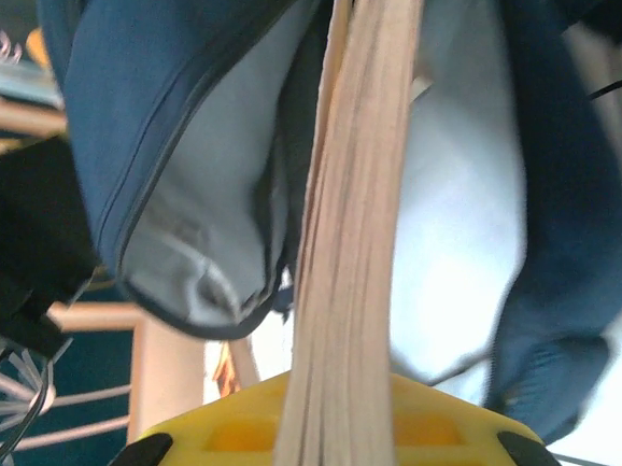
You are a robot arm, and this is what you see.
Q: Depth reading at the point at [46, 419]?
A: ~27.7 inches.
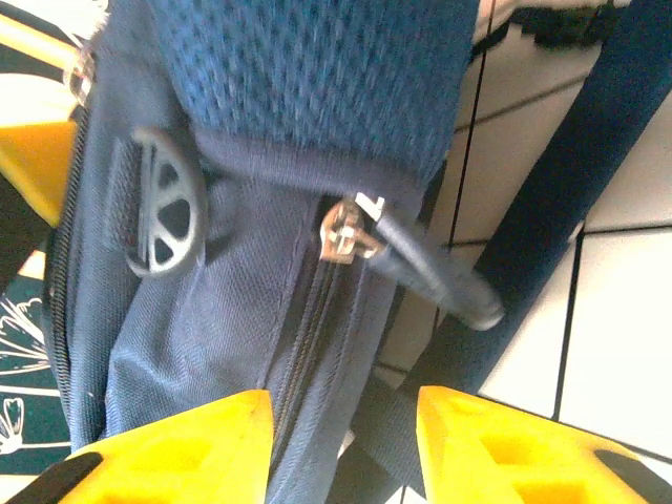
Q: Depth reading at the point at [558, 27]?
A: ~10.5 inches.
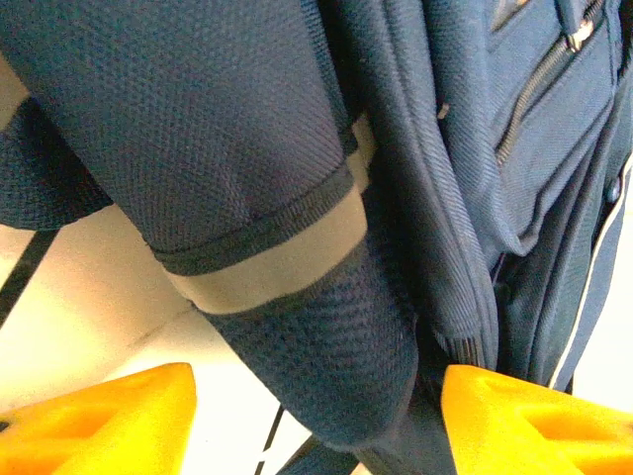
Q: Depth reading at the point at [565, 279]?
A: ~5.6 inches.
